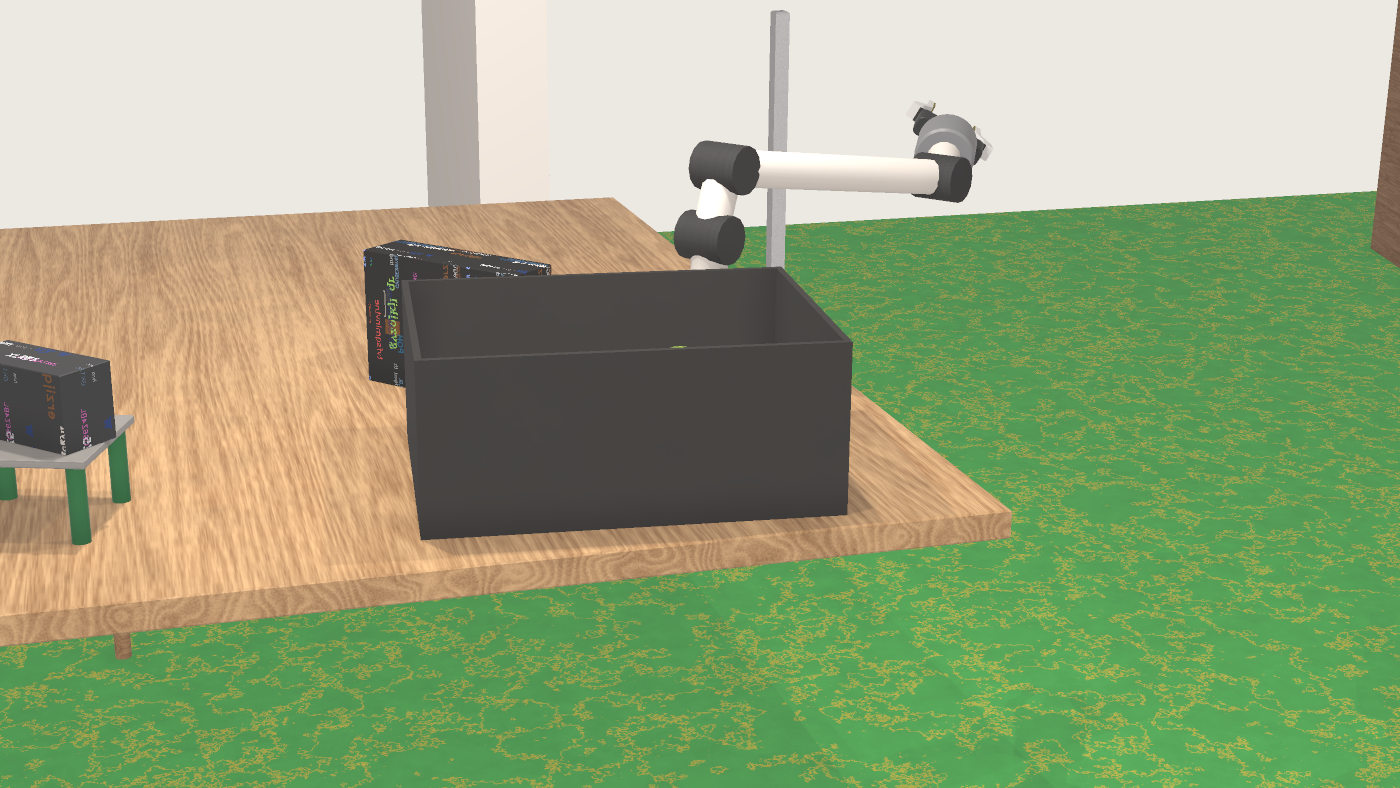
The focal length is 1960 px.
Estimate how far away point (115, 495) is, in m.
1.865
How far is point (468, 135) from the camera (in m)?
3.589
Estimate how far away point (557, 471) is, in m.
1.786
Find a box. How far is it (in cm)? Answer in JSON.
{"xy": [54, 398], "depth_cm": 173.6}
